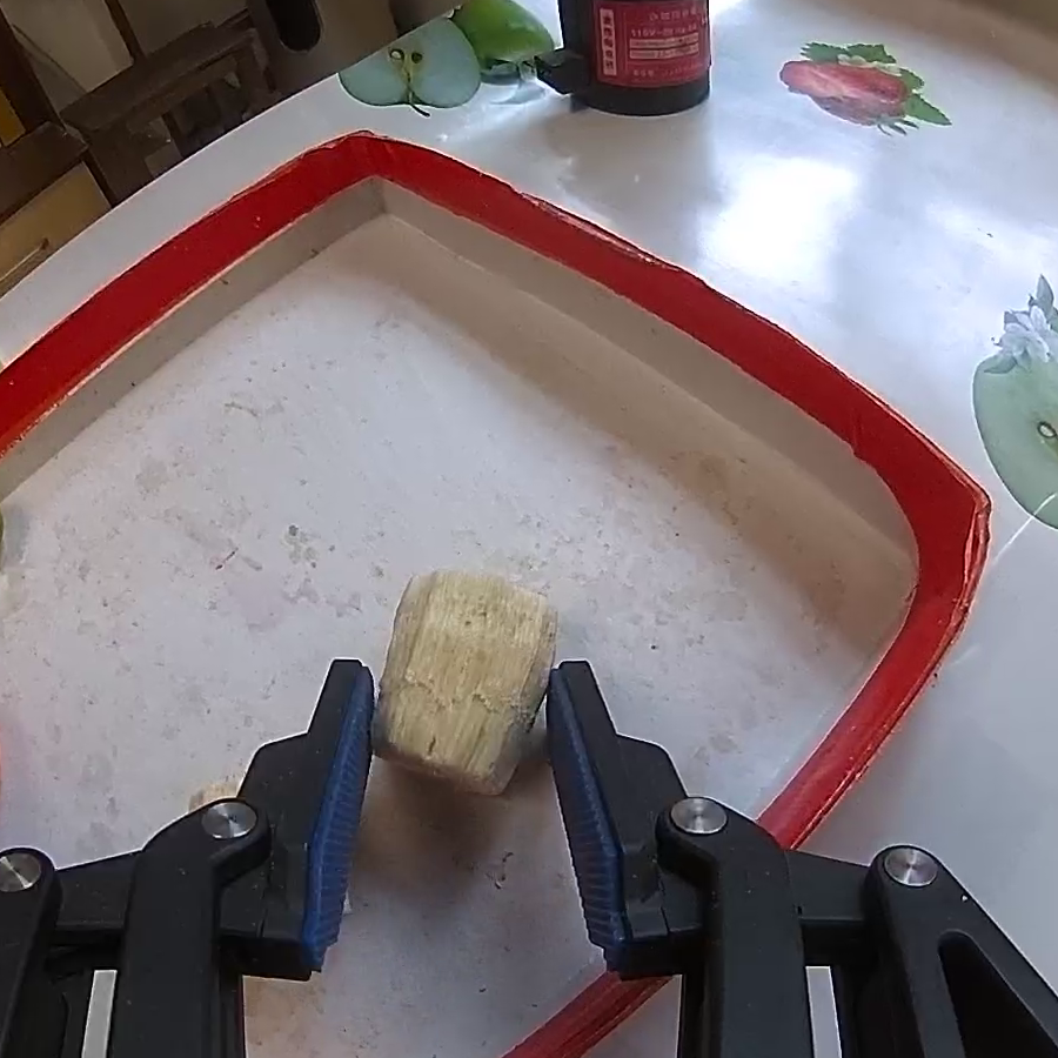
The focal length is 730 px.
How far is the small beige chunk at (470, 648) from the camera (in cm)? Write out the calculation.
True size ≈ 3.4 cm
Endpoints: (437, 776), (490, 575)
Size in pixels = √((490 − 437)² + (776 − 575)²) = 208 px
Distance from the camera = focal length × true size / size in pixels = 730 × 3.4 / 208 = 11.9 cm
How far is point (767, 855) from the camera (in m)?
0.07
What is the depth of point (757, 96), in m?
0.24
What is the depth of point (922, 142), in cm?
20.7
